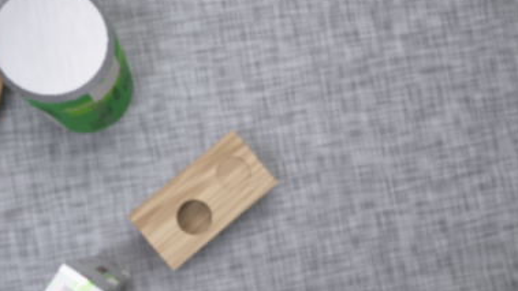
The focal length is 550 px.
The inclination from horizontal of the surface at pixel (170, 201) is 0°.
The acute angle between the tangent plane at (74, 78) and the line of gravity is 90°.
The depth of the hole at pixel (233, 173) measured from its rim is 4 mm.
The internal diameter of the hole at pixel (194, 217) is 25 mm.
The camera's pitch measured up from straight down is 11°.
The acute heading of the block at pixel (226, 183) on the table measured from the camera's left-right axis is 40°.
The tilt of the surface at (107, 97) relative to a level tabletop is 90°.
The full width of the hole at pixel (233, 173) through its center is 25 mm.
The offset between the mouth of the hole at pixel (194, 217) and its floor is 27 mm.
